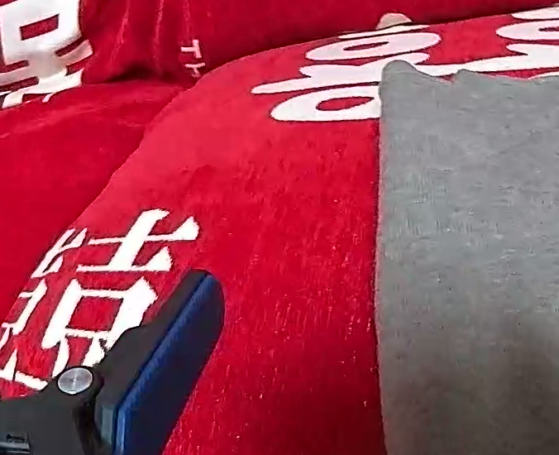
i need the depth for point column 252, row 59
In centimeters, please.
55 cm.
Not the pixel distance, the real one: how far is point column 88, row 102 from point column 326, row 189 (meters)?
0.39 m.
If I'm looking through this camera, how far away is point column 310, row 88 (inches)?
17 in.
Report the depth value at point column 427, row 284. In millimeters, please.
181 mm.
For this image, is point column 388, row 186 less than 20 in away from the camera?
Yes.
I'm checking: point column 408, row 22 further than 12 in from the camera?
Yes.
